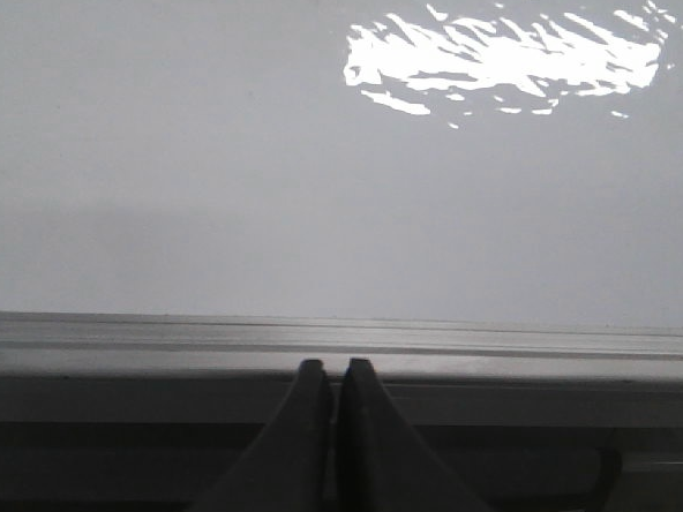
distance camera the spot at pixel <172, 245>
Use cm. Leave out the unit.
19.2
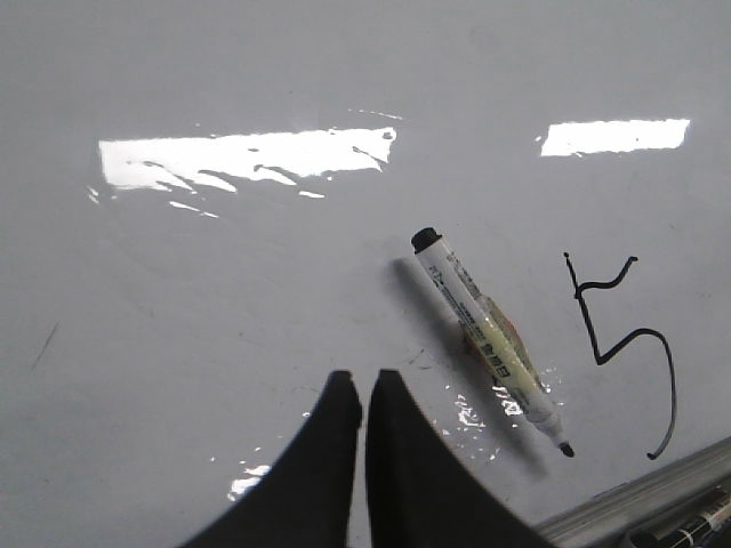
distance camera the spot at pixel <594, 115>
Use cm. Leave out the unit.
36.9
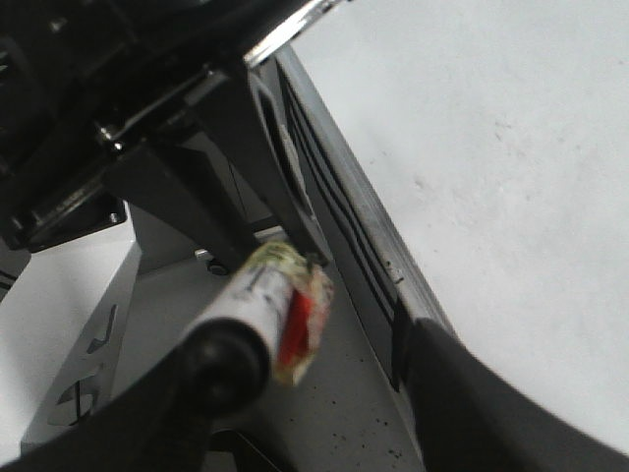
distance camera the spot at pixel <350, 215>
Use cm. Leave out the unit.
36.6
